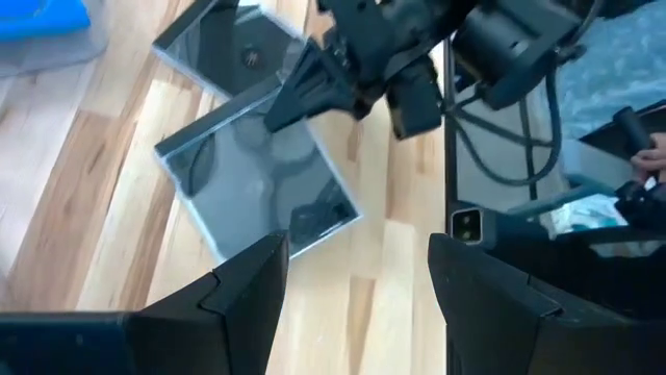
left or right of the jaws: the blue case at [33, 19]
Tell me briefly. Left, that's it.
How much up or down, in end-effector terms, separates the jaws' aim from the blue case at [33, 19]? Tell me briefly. 3.6 in up relative to the gripper axis.
